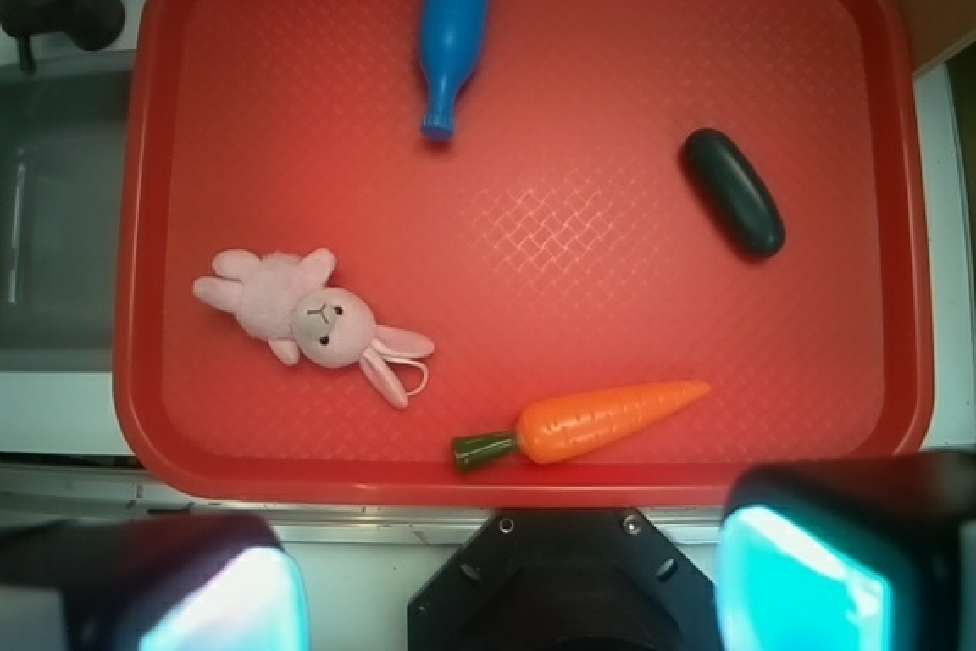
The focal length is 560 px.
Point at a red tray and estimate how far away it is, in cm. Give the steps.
Pixel: (881, 163)
Opposite edges: (122, 213), (922, 213)
Apparent size = 922 - 122 = 800 px
Real size ≈ 41.7 cm
Distance = focal length · real size / apparent size = 560 · 41.7 / 800 = 29.2 cm
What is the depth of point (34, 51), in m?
0.309
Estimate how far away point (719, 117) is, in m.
0.294
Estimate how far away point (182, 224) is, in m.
0.291
